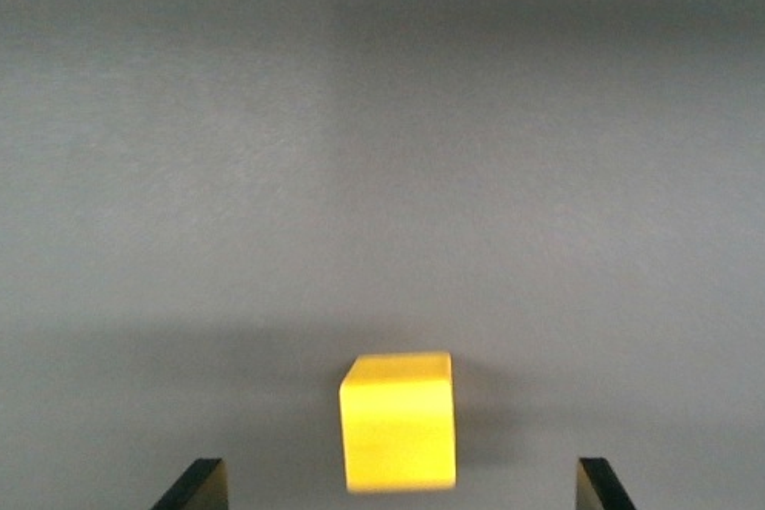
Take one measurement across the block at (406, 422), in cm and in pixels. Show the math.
Physical span ≈ 4.9 cm
Opposite edges: (341, 425), (455, 420)
Span in pixels = √((455 − 341)² + (425 − 420)²) = 114 px
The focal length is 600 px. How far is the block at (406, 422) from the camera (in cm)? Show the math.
Distance = focal length × physical span ÷ span in pixels = 600 × 4.9 ÷ 114 = 25.8 cm
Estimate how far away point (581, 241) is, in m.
0.303
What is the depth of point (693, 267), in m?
0.303
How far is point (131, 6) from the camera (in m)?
0.297
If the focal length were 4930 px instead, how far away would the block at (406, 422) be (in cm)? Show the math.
Distance = focal length × physical span ÷ span in pixels = 4930 × 4.9 ÷ 114 = 211.9 cm
